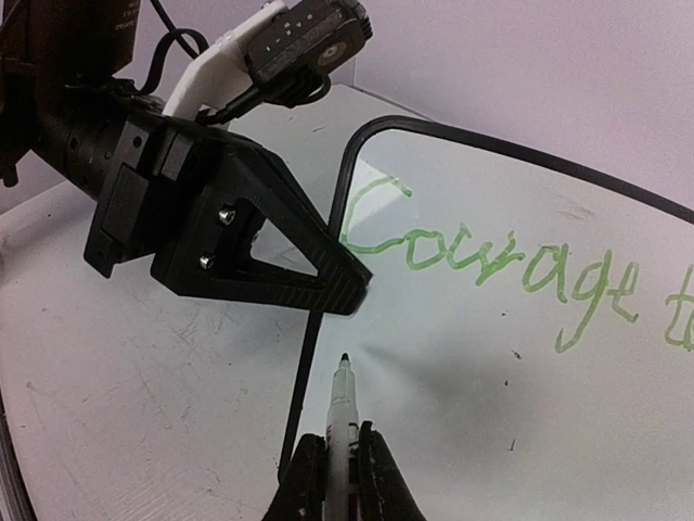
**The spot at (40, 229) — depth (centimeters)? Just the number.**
37.7

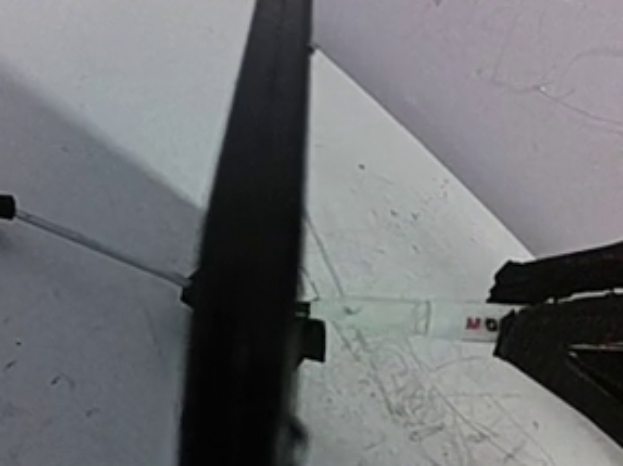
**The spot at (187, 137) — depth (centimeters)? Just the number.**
44.0

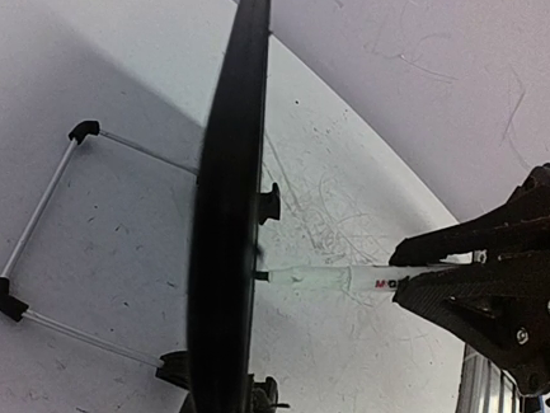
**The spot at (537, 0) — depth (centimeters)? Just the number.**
50.8

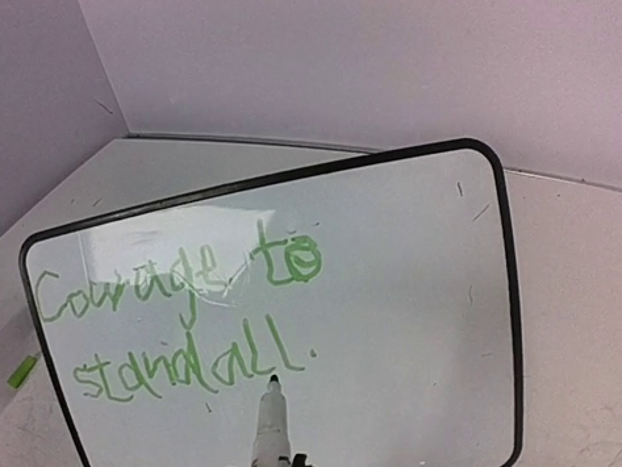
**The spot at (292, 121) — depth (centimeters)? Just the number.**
70.4

